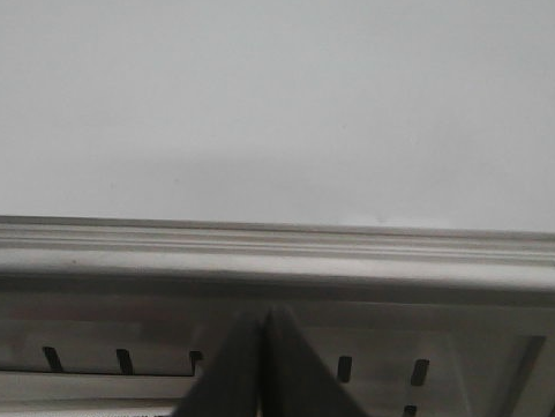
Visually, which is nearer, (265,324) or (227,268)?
(265,324)

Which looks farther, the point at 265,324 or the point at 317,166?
the point at 317,166

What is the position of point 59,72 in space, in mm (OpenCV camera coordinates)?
(-77, -48, 199)

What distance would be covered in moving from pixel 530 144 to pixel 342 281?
0.076 meters

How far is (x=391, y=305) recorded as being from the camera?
0.201m

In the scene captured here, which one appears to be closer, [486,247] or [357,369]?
[486,247]

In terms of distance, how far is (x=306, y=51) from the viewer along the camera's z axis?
0.195 meters

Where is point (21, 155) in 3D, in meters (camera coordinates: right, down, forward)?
(-0.089, -0.019, 0.196)

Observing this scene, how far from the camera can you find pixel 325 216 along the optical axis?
18.8 centimetres

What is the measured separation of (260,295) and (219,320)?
40 mm

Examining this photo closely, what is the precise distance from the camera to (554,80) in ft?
0.623

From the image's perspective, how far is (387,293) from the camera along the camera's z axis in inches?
7.53

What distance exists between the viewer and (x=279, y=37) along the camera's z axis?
19.7 centimetres

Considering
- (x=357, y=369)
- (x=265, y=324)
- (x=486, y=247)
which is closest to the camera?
(x=265, y=324)

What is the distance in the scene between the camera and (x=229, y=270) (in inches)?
7.37

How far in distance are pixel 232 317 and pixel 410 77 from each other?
111mm

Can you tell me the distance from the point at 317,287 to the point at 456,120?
0.237 ft

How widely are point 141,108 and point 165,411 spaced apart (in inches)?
7.26

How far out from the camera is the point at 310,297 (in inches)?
7.84

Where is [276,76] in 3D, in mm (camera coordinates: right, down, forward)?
(0, -46, 195)

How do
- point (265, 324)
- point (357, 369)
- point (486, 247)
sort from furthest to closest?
1. point (357, 369)
2. point (486, 247)
3. point (265, 324)

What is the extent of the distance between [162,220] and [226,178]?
0.026m

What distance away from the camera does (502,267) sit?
0.591ft
